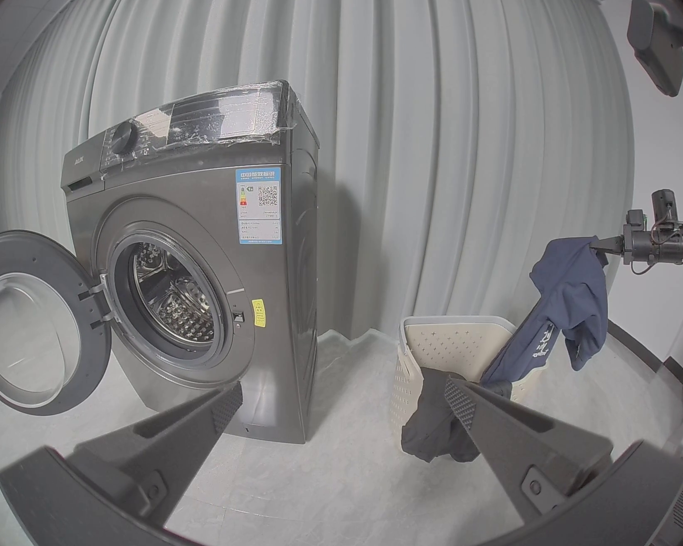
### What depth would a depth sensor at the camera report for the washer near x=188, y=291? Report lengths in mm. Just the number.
672

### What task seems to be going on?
Handling laundry

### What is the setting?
An indoor space with a pale floor and light curtains hanging along the back.

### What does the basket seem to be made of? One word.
Plastic

